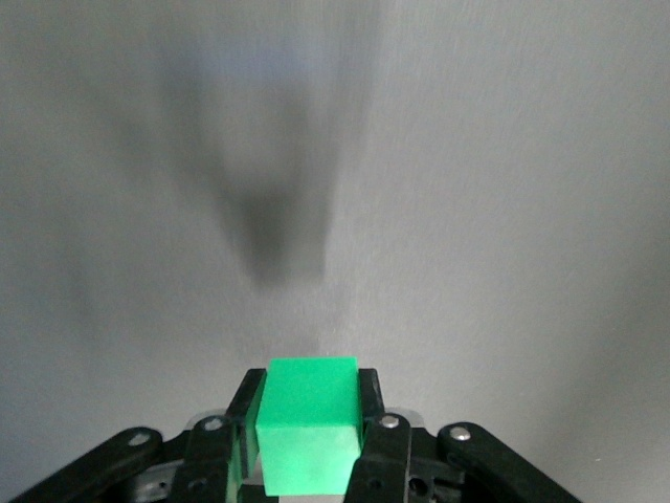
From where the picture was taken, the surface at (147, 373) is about 22.4 centimetres away.
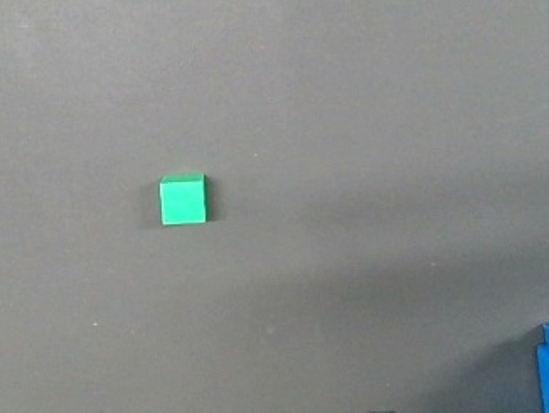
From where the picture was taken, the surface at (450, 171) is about 56.9 centimetres away.
